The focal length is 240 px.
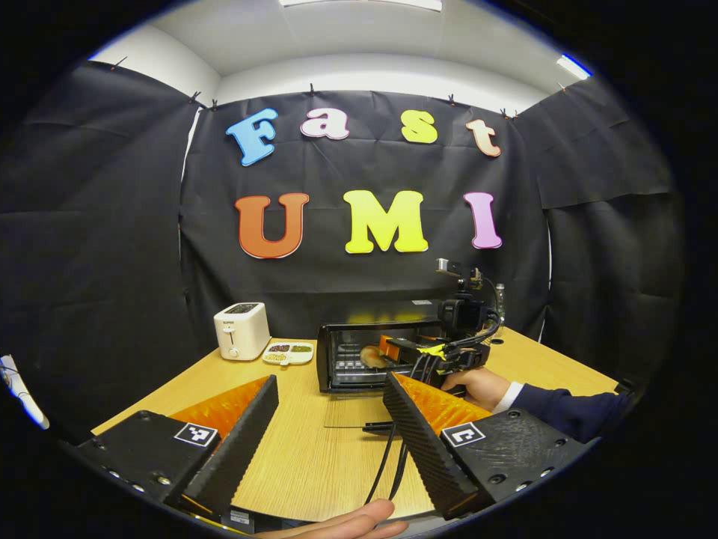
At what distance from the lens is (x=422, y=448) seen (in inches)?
2.79

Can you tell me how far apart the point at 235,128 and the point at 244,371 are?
1.109m

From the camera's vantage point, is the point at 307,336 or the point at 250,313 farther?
the point at 307,336

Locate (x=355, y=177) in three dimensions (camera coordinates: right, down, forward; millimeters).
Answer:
(-6, -418, 889)

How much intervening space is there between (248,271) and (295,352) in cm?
41.5

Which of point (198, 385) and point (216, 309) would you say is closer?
point (198, 385)

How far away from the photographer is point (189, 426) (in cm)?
5.5

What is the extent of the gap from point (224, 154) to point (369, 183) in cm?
64.6

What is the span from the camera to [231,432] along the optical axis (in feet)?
0.212

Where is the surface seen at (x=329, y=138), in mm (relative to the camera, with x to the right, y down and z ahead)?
(-111, -639, 875)

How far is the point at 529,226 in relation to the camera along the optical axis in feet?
2.978

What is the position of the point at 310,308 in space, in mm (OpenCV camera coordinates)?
(-181, 163, 867)

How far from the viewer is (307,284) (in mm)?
862

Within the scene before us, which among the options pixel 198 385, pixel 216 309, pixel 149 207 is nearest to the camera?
pixel 198 385

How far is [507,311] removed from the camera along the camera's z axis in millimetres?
924

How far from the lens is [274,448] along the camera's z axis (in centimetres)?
25.4

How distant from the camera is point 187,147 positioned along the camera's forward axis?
70.3 cm

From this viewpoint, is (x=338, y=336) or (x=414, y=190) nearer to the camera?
(x=338, y=336)

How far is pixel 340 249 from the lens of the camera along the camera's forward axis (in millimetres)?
872

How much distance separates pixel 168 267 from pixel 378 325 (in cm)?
78.9

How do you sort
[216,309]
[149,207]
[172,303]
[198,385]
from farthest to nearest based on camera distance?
[216,309], [172,303], [149,207], [198,385]

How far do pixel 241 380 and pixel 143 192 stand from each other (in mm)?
770

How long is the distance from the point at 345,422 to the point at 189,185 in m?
1.050
